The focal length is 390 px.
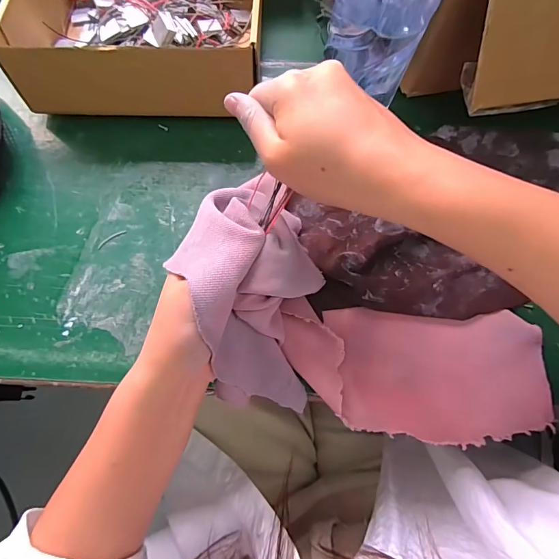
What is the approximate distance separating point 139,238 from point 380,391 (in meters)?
0.225

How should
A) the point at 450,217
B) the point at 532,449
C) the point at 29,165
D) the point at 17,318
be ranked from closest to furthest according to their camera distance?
the point at 450,217 → the point at 17,318 → the point at 29,165 → the point at 532,449

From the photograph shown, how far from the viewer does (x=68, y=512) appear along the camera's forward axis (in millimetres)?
243

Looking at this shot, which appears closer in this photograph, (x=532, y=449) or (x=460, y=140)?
(x=460, y=140)

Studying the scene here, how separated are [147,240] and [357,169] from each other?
0.643ft

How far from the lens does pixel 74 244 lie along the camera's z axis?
313 mm

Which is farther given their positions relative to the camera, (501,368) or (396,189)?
(501,368)

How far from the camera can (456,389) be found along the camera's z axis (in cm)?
29.5

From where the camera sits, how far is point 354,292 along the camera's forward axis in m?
0.300

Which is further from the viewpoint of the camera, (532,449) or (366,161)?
(532,449)

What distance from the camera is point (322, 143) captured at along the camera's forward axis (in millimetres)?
187

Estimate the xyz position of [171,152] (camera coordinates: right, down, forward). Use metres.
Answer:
(-0.097, -0.114, 0.335)

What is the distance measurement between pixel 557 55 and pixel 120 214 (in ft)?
1.122

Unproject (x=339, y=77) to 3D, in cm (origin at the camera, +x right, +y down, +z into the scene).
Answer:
(3.1, -10.5, 19.6)

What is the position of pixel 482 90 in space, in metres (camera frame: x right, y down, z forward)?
(0.138, -0.130, 0.265)

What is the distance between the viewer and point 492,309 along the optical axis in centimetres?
30.5

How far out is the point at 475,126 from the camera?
34.6cm

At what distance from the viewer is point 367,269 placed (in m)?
0.310

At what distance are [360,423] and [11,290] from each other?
291mm

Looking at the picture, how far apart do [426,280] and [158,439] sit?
0.224 m

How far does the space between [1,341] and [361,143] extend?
0.299 m

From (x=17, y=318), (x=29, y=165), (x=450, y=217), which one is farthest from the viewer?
(x=29, y=165)

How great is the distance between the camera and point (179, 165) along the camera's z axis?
1.090 feet
